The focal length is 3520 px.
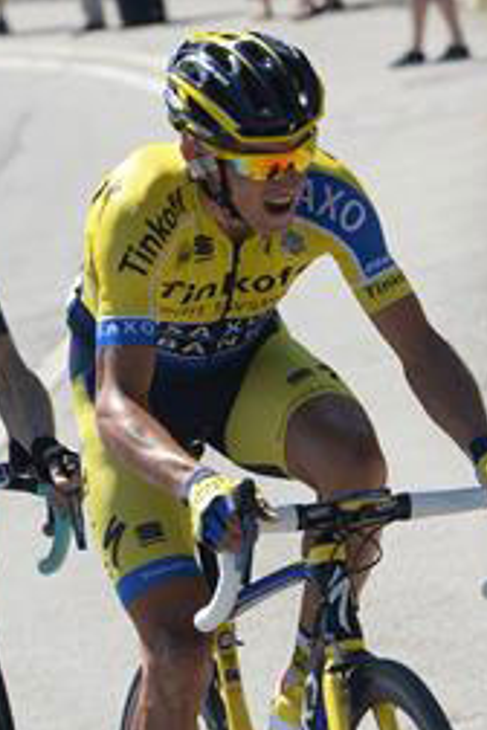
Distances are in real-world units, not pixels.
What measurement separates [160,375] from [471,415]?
28.1 inches

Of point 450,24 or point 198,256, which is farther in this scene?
point 450,24

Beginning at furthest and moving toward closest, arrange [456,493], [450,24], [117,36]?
1. [117,36]
2. [450,24]
3. [456,493]

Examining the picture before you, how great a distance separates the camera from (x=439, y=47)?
26.7 meters

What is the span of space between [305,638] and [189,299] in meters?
0.75

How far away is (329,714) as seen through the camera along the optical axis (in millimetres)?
6312

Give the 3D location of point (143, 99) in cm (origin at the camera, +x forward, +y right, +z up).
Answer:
(2720, -77, 205)

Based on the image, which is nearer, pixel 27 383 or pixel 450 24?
pixel 27 383

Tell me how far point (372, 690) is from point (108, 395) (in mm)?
773

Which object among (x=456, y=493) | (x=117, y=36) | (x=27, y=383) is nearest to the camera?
(x=456, y=493)

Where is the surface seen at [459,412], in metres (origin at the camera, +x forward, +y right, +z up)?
(6.61, 0.41, -0.09)

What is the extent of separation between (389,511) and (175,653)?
0.61 meters

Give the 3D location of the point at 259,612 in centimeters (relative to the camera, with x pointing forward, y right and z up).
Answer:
(1145, 5, -81)

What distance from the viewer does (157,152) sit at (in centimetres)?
671

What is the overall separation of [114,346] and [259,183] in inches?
16.8

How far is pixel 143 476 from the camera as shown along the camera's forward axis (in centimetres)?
644

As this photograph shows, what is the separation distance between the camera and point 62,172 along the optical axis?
79.0 ft

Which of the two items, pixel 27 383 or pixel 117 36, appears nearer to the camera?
pixel 27 383

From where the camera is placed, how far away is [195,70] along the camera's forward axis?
6.47m

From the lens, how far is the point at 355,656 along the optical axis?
632cm

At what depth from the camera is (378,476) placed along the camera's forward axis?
6.63 m

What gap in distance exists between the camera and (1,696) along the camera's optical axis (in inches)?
291

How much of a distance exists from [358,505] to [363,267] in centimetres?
62
